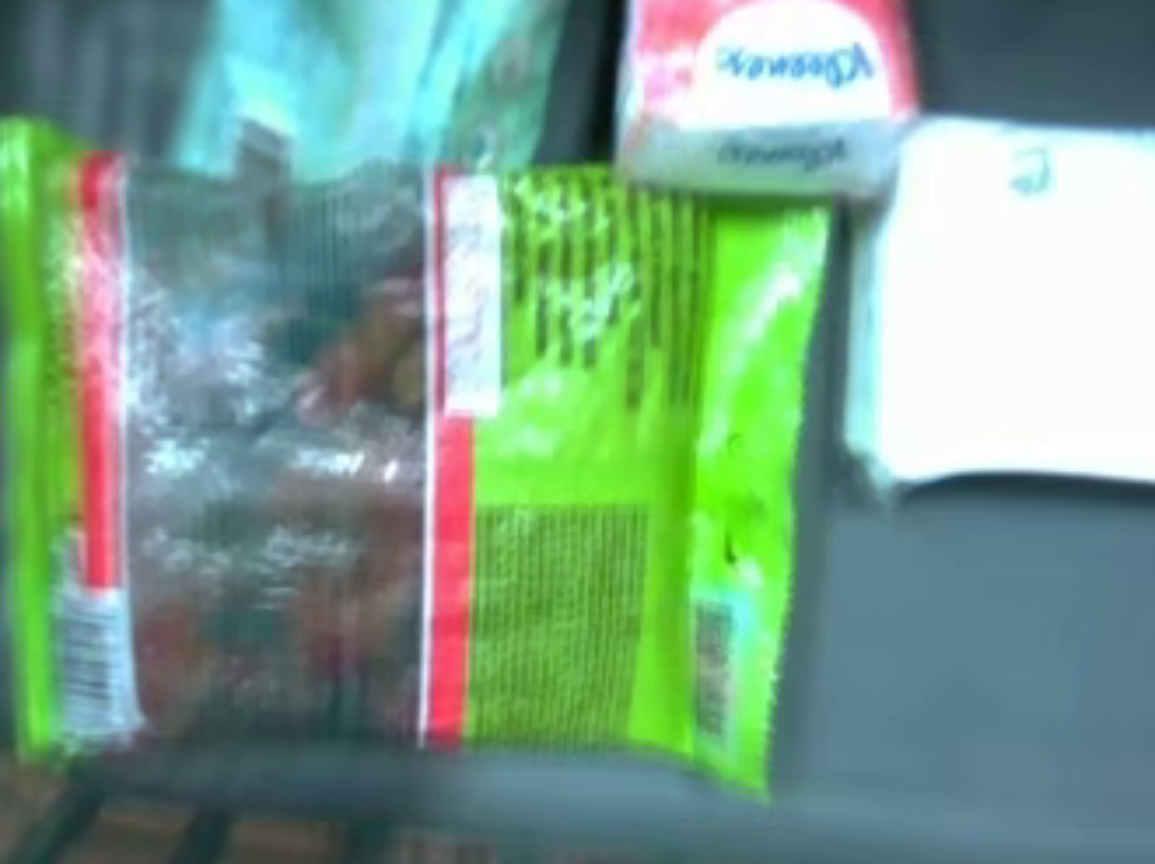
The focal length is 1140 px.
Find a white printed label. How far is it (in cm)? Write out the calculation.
Location: (470, 190)
Opposite edges: (470, 176), (474, 417)
Apparent span = √((474 − 470)² + (417 − 176)²) = 241 px
Real span ≈ 5.0 cm
Depth = focal length × real span ÷ apparent span = 1140 × 5.0 ÷ 241 = 23.7 cm
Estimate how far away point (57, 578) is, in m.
0.254
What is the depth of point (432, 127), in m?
0.236
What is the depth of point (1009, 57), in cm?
25.9
